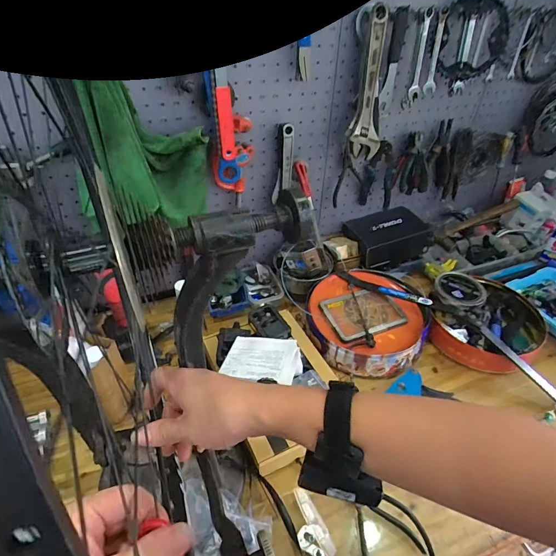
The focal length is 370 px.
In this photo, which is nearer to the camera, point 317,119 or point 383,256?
point 317,119

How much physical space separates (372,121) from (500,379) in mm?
657

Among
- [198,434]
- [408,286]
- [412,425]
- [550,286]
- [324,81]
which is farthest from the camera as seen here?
[550,286]

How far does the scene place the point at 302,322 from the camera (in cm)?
96.9

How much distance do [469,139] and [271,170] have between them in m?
0.585

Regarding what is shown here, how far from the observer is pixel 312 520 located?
60.6 cm

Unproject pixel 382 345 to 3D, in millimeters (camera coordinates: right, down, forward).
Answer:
(236, 154, 835)

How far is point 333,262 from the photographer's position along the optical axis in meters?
1.001

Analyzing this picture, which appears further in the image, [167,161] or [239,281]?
[239,281]

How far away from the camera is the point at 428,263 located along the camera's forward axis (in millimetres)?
1094

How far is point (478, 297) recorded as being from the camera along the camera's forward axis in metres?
0.916

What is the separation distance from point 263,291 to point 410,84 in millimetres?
623

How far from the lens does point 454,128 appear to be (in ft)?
3.337

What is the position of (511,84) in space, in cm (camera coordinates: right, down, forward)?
(60.1, -49.9, 95.0)

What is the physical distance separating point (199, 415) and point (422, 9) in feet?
2.865

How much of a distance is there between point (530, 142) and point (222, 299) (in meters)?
0.991

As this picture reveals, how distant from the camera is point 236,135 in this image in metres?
0.802

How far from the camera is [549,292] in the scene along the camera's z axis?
1066 mm

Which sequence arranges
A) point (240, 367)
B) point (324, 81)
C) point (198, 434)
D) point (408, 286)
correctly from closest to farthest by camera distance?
point (198, 434)
point (240, 367)
point (324, 81)
point (408, 286)

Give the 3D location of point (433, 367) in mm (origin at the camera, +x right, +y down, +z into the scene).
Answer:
(363, 211, 859)

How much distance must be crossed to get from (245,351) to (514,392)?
612 mm

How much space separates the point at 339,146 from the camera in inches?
36.38
